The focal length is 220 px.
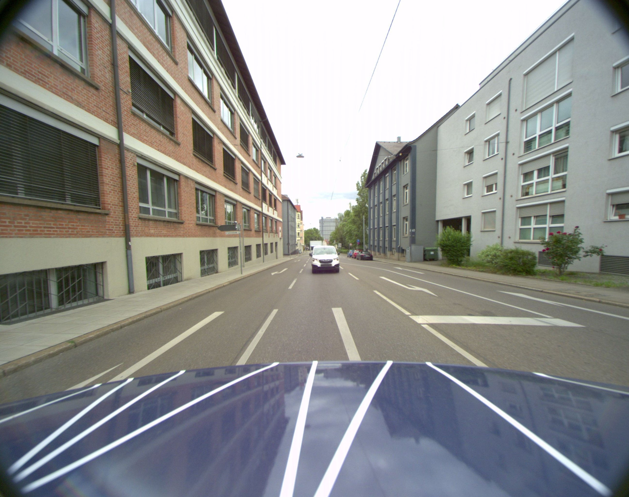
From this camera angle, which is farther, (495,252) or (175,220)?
(495,252)

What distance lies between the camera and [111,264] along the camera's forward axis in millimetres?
6905

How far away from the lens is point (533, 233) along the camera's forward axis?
13.3 metres

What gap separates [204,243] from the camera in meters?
12.8

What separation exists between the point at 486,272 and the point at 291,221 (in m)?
47.4

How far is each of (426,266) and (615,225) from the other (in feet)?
33.9

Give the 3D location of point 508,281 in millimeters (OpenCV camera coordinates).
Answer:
(9441, 1472, 10788)

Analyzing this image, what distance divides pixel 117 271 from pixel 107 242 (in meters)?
0.98

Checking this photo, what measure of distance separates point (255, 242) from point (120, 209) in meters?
16.0

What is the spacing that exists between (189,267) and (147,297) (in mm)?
3503

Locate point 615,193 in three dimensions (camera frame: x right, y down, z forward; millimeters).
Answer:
(13024, -2476, 9592)

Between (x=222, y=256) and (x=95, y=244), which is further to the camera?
(x=222, y=256)

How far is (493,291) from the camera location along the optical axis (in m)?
8.78

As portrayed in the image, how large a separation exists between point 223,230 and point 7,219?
9.53 metres

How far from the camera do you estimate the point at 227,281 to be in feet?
37.8

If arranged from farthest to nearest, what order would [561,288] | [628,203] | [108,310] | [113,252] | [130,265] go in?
[628,203]
[561,288]
[130,265]
[113,252]
[108,310]

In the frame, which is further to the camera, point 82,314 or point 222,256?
point 222,256

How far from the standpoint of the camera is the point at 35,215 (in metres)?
5.08

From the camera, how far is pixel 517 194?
14302mm

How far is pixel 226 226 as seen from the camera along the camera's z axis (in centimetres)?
1645

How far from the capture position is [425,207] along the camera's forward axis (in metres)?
23.9

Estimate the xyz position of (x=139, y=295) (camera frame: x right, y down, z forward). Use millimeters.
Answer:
(-6378, 1597, 7999)

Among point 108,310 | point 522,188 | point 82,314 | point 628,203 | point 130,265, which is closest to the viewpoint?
point 82,314
